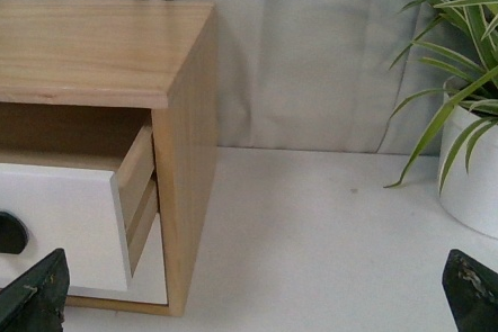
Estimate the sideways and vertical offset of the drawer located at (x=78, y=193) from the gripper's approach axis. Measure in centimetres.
Left by 7.4 centimeters / down by 5.7 centimeters
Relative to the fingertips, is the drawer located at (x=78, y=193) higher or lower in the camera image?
Higher
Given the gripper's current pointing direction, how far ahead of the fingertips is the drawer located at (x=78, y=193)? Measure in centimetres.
10.9 centimeters
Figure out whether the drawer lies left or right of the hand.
Left
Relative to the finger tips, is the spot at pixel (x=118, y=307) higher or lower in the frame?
Lower
